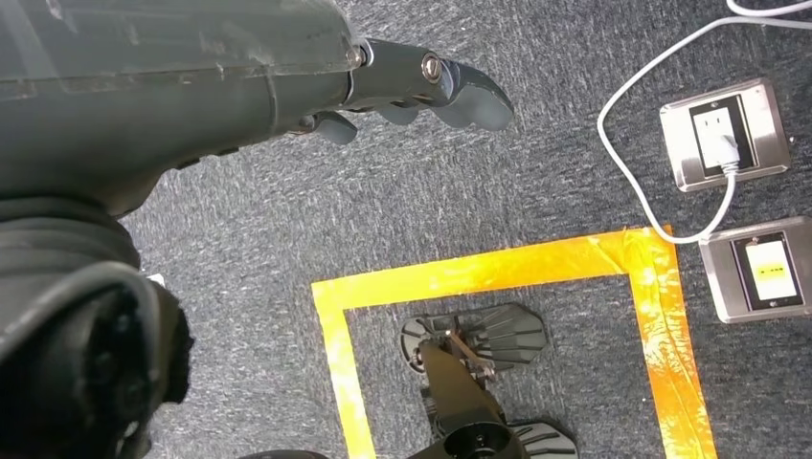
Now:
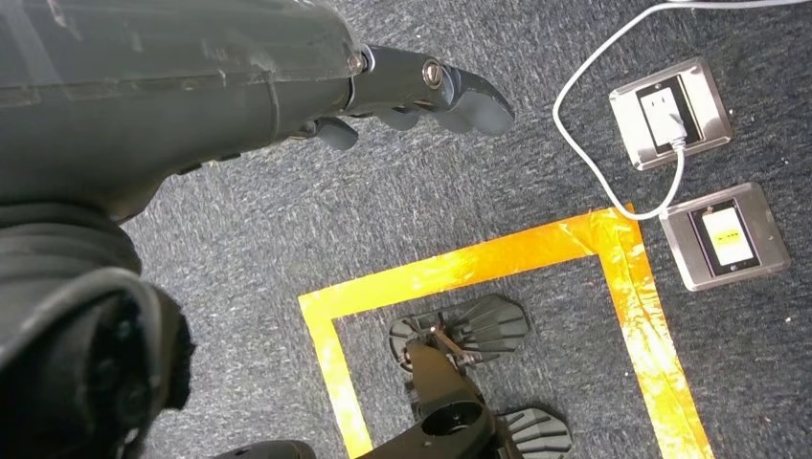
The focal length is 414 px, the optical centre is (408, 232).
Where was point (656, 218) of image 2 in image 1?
[695, 243]
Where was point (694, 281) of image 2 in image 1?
[729, 313]
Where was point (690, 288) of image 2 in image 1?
[723, 319]
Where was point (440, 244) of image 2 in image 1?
[464, 246]
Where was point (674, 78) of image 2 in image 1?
[733, 98]
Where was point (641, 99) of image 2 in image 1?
[694, 117]
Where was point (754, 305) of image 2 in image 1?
[790, 345]
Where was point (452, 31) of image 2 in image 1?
[499, 26]
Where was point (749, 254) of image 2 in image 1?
[792, 292]
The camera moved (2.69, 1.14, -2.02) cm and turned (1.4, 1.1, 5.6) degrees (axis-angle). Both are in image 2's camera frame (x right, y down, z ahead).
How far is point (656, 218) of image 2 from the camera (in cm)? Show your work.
Match in image 1: (695, 243)
Lens distortion: small
Corrected for the turn = (695, 243) rotated by (-1.4, -1.1, -5.6) degrees = (684, 226)
Parallax in x = 684 - 656 = 28 px
Pixels from centre = 684 - 408 = 276 px
Depth = (focal length × move right - pixels from centre × move ahead) / parallax = (414 × 2.69 - 276 × (-2.02)) / 28 = (1113.66 - (-557.52)) / 28 = 1671.18 / 28 = 59.7 cm
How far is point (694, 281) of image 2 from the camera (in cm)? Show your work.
Match in image 1: (729, 313)
Lens distortion: small
Corrected for the turn = (729, 313) rotated by (-1.4, -1.1, -5.6) degrees = (724, 291)
Parallax in x = 724 - 694 = 30 px
Pixels from centre = 724 - 408 = 316 px
Depth = (focal length × move right - pixels from centre × move ahead) / parallax = (414 × 2.69 - 316 × (-2.02)) / 30 = (1113.66 - (-638.32)) / 30 = 1751.98 / 30 = 58.4 cm
